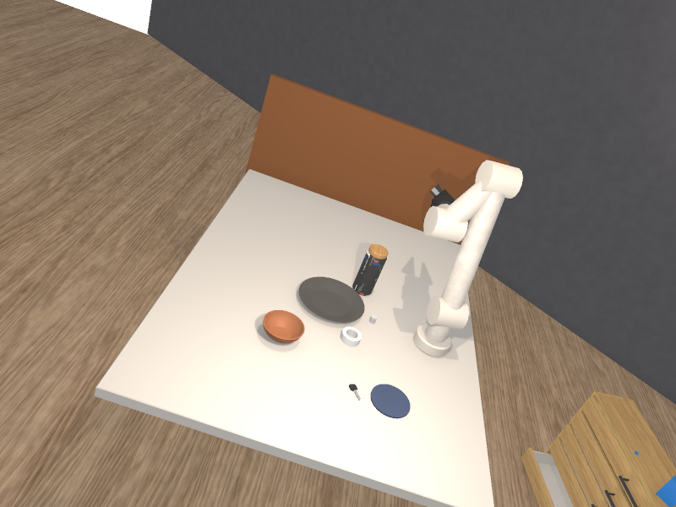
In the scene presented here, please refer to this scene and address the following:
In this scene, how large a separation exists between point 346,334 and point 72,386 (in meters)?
1.199

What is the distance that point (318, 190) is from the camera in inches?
81.69

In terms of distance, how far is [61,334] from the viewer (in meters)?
2.230

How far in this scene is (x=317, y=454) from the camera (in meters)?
1.135

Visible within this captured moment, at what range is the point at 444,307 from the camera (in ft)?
4.756

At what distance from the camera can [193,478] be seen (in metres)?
1.911

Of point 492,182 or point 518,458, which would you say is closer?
point 492,182

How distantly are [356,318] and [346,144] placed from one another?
28.62 inches

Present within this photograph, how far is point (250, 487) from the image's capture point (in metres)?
1.951

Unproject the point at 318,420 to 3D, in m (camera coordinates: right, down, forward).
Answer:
(-0.043, 0.359, 1.207)

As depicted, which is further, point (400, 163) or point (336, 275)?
point (400, 163)

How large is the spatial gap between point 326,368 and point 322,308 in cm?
21.8

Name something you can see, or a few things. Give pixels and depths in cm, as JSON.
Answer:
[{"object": "bowl", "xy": [283, 326], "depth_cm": 140.9}, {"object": "coaster", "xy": [389, 400], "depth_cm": 131.8}, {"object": "jar", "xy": [370, 269], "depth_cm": 158.5}]

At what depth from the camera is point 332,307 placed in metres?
1.541

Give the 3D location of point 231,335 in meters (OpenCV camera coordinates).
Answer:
(-0.252, 0.194, 1.334)

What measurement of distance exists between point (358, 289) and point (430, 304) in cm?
22.7

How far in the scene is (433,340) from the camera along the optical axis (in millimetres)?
1507

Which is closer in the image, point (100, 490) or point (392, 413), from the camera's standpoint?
point (392, 413)
